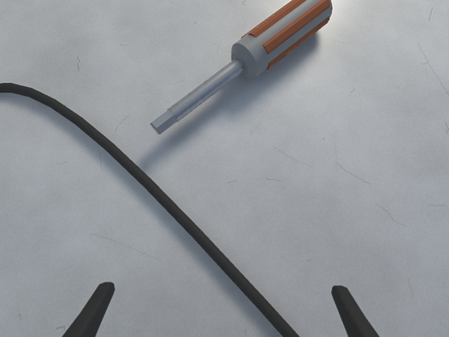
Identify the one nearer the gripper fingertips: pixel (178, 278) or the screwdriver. pixel (178, 278)
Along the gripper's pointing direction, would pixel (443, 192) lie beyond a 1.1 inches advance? yes
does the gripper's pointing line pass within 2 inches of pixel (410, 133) no
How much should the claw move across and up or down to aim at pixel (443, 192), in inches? right: 4, up: 1
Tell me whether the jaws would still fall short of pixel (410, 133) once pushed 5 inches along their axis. no
